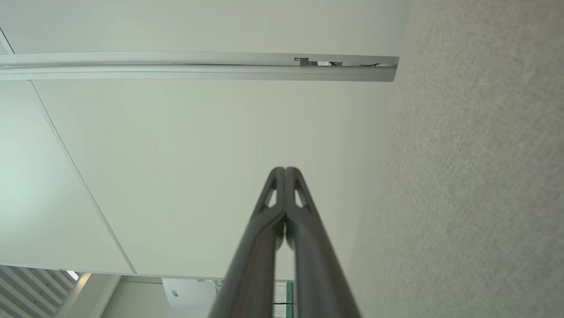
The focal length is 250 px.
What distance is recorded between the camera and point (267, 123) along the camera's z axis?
73.5 centimetres

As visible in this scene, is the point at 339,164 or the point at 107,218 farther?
the point at 107,218

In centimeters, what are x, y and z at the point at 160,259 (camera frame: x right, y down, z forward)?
(-56.7, 46.7, 117.3)

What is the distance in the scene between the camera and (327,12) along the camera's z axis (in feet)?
1.839

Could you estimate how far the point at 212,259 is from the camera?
1.150 m

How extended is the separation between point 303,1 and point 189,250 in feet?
3.453

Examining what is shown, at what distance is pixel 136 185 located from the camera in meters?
0.914

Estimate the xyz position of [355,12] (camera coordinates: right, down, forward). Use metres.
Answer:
(0.165, -0.329, 0.557)

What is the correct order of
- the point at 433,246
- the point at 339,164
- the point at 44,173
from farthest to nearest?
1. the point at 44,173
2. the point at 339,164
3. the point at 433,246

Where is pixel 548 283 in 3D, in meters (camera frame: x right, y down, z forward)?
(0.139, 0.065, 0.119)

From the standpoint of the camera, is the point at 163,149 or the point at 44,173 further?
the point at 44,173

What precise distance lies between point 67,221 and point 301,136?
105.9 centimetres

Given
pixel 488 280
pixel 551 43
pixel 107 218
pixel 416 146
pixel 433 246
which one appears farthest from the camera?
pixel 107 218

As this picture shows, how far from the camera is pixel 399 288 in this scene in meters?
0.291

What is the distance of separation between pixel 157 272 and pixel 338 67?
125.6 cm

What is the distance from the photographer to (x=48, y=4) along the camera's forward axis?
1.935 feet

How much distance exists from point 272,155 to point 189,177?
30.7 centimetres

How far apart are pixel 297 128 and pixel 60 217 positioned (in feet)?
3.509

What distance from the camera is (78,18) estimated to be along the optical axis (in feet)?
1.991

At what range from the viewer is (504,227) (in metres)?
0.148

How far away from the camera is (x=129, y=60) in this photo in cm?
66.5

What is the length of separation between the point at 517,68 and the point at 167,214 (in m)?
1.073

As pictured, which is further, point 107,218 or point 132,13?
point 107,218
